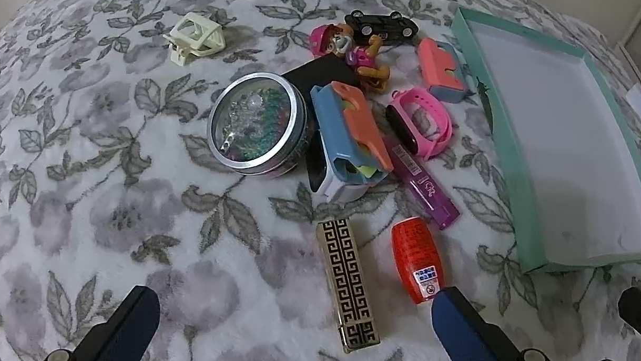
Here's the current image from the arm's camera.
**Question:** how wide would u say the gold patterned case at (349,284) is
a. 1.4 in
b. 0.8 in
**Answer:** b

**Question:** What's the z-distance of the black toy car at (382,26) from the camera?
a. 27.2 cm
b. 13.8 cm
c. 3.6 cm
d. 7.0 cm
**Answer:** a

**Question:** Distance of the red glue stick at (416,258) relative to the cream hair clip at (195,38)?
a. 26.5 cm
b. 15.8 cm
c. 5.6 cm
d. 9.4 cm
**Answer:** a

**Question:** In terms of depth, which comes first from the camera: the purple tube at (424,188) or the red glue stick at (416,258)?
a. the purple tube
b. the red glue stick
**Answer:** b

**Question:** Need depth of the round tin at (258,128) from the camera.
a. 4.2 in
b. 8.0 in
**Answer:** b

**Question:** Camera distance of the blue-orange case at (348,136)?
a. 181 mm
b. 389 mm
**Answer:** a

